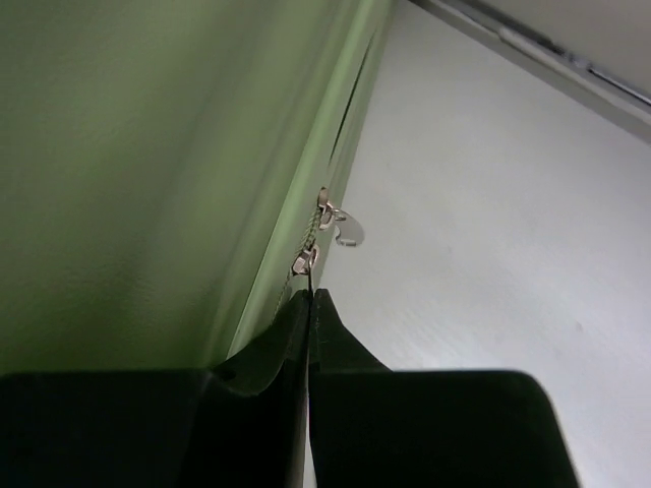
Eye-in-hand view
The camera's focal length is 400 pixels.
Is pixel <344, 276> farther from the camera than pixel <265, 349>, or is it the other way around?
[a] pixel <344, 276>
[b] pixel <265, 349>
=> [a]
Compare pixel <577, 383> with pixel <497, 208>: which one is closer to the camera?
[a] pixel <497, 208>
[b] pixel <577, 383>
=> [b]
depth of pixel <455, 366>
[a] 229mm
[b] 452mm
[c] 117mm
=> [a]
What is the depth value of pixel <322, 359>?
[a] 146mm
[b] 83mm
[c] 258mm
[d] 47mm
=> [b]
